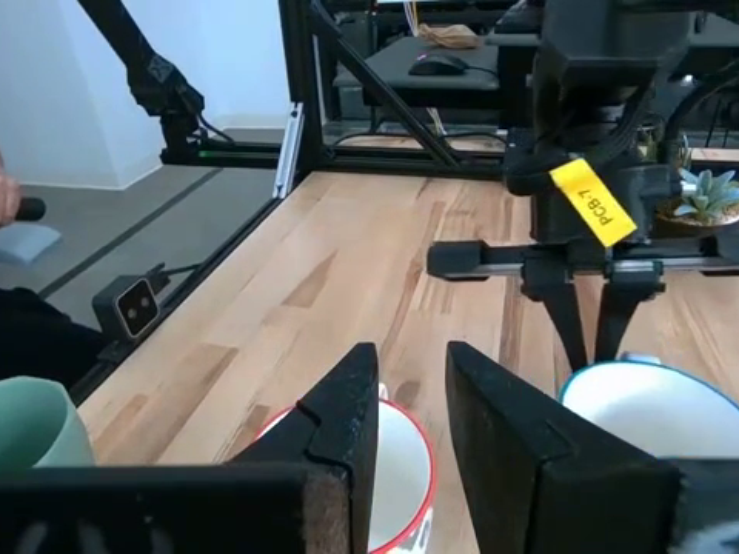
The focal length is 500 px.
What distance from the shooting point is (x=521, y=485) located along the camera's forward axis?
6.6 centimetres

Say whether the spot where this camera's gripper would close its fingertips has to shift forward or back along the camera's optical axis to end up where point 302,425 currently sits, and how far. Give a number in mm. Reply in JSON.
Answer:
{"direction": "back", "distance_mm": 41}

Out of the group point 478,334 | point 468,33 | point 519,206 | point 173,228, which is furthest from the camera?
point 173,228

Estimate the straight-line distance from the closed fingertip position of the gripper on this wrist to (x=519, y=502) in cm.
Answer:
4.5

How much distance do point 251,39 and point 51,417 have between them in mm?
3034

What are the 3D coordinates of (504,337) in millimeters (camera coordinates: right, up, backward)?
(118, -53, -436)

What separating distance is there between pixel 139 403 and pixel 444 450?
0.24m

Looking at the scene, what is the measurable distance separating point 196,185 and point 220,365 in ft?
8.89

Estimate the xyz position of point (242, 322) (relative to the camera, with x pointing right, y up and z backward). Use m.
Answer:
(-0.121, -0.043, -0.474)

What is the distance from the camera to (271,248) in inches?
23.37

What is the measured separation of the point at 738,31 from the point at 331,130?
0.75m

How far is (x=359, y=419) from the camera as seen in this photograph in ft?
0.23

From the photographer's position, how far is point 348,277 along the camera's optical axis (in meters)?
0.53

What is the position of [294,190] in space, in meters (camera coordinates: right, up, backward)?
(-0.111, 0.129, -0.745)

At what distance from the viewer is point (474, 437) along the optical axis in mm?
83

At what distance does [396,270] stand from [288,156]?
305 mm

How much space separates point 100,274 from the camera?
2.10 m

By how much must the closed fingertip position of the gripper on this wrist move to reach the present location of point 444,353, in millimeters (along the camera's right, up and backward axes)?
(53, -45, -314)

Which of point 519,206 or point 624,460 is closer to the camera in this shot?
point 624,460

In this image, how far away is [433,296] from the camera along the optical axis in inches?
19.43

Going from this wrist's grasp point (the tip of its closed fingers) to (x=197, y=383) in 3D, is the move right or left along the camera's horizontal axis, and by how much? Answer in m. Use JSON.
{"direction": "left", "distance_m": 0.151}

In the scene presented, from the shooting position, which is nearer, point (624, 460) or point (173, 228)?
point (624, 460)

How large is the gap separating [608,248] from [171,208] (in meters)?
2.68

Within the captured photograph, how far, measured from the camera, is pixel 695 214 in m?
0.47

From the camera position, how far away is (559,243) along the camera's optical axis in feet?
0.90

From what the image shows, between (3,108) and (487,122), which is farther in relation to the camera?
(3,108)

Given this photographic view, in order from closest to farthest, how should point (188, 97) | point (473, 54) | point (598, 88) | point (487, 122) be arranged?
point (598, 88) < point (188, 97) < point (487, 122) < point (473, 54)
